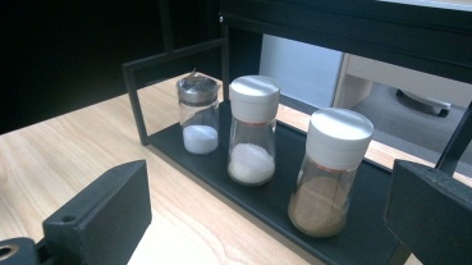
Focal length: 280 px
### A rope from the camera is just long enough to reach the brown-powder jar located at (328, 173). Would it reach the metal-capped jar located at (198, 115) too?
no

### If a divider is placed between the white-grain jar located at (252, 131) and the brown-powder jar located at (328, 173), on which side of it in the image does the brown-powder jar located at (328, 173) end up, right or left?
right

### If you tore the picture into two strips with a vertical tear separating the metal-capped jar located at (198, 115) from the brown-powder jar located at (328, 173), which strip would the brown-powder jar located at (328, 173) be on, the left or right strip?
right

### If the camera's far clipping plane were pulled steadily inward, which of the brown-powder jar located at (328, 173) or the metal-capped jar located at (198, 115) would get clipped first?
the metal-capped jar

